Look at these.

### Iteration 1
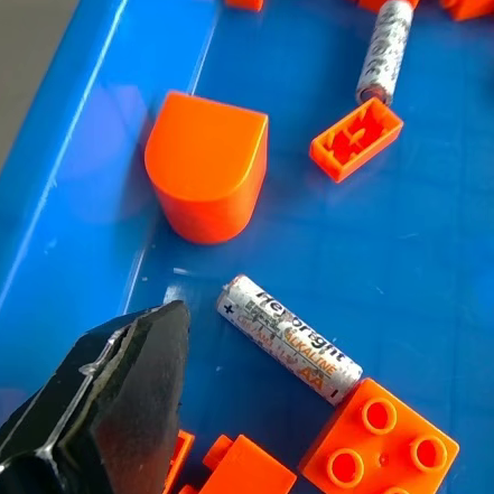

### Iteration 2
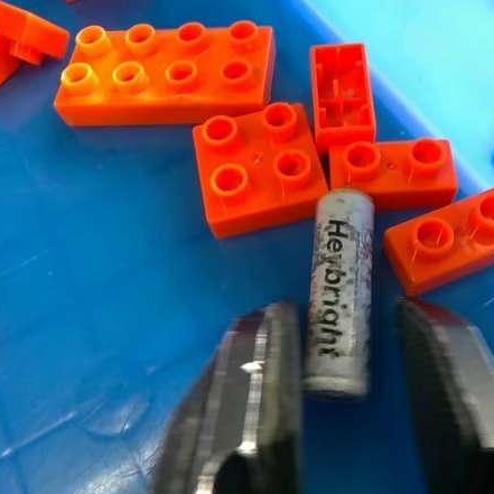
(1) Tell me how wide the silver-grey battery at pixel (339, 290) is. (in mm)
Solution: Approx. 13 mm.
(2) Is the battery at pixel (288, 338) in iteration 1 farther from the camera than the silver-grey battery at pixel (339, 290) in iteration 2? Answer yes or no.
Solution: Yes.
